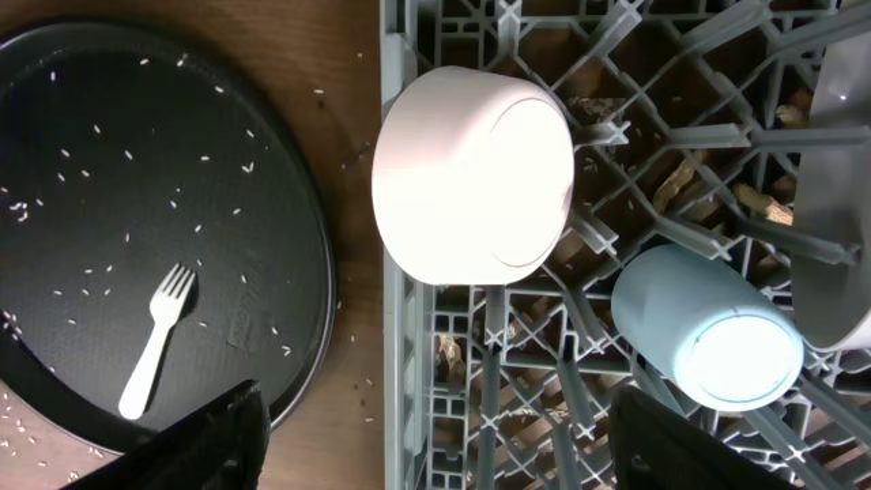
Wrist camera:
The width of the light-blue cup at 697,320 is 2.4 inches.
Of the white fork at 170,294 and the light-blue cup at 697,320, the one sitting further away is the white fork.
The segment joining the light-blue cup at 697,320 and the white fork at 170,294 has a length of 14.7 inches.
